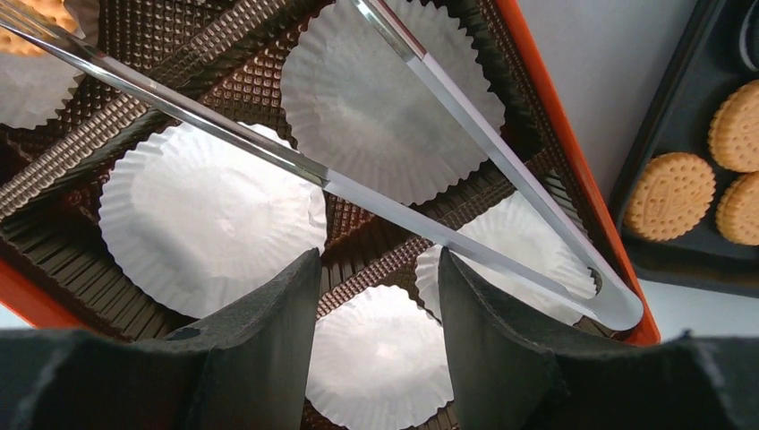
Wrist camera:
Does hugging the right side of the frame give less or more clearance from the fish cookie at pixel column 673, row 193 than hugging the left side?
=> less
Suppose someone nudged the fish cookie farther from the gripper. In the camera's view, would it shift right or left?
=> right
